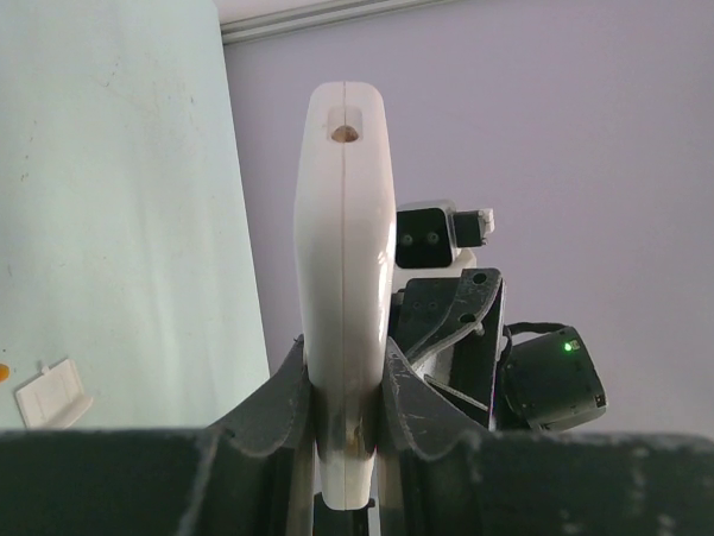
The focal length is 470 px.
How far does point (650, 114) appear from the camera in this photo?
78.0 cm

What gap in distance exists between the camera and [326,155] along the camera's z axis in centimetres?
8.3

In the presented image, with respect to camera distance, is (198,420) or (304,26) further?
(304,26)

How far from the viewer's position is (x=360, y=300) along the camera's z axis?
0.265 ft

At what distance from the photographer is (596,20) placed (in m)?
0.796

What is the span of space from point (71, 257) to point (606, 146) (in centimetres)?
79.9

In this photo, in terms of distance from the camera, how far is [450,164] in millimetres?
809

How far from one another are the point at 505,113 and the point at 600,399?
0.631m

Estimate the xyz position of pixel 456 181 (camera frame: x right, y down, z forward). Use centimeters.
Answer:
(17.2, -15.0, 80.6)

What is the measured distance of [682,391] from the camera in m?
0.758

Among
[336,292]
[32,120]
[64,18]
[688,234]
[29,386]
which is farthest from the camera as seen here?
[688,234]

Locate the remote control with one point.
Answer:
(345,262)

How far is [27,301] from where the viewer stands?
278 millimetres

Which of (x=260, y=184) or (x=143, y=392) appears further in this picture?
(x=260, y=184)

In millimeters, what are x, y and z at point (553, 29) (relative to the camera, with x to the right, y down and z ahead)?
(338, -411, 802)

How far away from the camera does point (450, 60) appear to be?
2.681 feet

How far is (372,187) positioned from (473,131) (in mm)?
788
